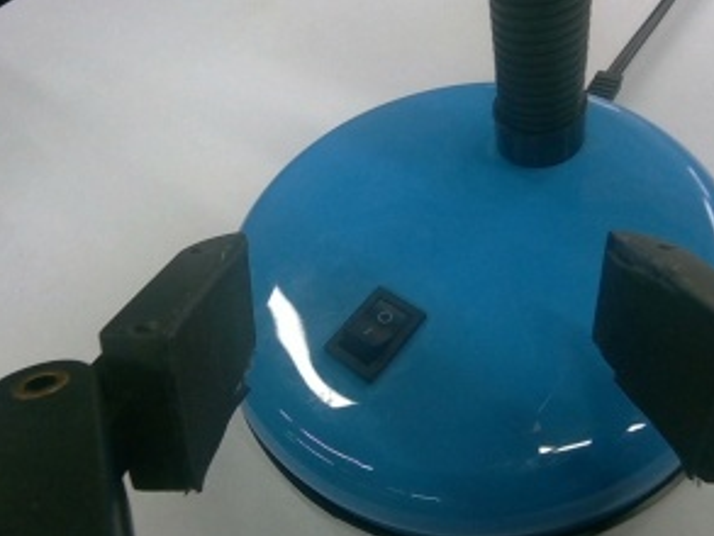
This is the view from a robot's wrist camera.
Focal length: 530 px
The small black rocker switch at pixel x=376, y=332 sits 5 inches from the camera.
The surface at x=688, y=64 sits 7 inches from the camera.
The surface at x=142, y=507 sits 6 inches from the camera.
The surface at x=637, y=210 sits 5 inches from the camera.
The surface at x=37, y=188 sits 9 inches from the camera.
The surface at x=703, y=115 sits 7 inches from the camera.
